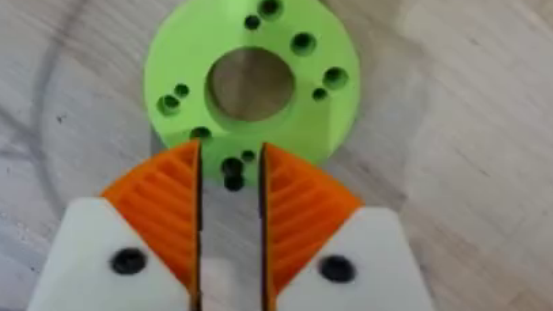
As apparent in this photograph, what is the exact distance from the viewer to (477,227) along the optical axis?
0.834ft

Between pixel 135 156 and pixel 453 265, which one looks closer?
pixel 135 156

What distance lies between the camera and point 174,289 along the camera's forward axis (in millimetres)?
127

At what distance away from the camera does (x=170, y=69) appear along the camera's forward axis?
0.200m

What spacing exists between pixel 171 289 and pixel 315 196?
6.7 cm

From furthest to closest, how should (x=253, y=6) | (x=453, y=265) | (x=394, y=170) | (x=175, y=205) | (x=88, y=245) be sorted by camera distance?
(x=453, y=265) → (x=394, y=170) → (x=253, y=6) → (x=175, y=205) → (x=88, y=245)

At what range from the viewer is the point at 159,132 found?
214 millimetres

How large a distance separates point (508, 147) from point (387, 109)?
0.192 feet

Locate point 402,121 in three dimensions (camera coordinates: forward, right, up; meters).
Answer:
(0.232, 0.056, 0.015)

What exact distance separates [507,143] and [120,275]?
0.185 metres

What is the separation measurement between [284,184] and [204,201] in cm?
7.6

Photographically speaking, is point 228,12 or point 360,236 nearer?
point 360,236

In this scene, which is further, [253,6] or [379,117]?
[379,117]

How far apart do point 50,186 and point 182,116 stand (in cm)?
8.2

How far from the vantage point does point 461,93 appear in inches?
8.99

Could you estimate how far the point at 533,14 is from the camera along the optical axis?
0.217 meters

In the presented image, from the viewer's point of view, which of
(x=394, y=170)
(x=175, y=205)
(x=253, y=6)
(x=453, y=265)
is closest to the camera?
(x=175, y=205)

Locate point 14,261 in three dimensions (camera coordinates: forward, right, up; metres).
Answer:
(0.253, -0.140, -0.057)

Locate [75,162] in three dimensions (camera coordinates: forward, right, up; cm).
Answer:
(23.3, -9.8, -0.3)

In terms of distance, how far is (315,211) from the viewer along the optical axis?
0.170 metres

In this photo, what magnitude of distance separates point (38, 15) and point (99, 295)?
0.140m

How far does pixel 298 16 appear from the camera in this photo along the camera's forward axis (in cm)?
19.3

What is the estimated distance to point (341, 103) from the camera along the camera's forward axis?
0.216 metres
